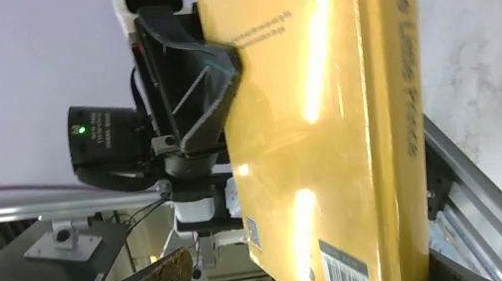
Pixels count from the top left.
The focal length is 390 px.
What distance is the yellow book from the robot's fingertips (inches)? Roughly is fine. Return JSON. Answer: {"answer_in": 2}
